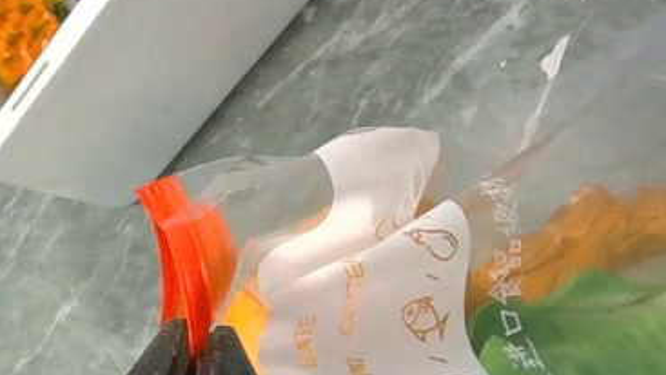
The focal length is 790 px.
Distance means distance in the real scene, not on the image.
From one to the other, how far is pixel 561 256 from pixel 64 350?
39.9 cm

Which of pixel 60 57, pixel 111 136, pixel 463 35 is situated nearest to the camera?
pixel 60 57

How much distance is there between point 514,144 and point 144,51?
0.705ft

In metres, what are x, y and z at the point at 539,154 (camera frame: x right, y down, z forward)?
(0.097, -0.015, 0.392)

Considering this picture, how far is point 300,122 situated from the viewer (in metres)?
0.502

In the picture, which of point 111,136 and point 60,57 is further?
point 111,136

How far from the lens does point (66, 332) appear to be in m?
0.578

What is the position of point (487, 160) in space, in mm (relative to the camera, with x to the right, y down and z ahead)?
(76, -13, 413)

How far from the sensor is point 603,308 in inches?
12.04

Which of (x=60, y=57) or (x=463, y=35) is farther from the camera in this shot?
(x=463, y=35)

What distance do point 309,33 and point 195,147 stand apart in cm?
11.3

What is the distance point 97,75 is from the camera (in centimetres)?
44.9

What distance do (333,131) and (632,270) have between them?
211mm

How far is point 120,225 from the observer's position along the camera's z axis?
1.895 feet

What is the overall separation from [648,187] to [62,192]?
0.356 metres

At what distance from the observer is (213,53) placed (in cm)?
50.1

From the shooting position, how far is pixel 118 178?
53.8 cm

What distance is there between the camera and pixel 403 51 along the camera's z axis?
471mm

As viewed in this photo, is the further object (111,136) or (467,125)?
(111,136)

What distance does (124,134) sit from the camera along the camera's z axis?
1.664ft

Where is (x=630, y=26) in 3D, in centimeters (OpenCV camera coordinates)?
(13.8, -7.5, 39.6)

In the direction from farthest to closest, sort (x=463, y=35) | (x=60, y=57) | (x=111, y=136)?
(x=111, y=136) → (x=463, y=35) → (x=60, y=57)

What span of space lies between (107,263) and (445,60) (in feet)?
0.951
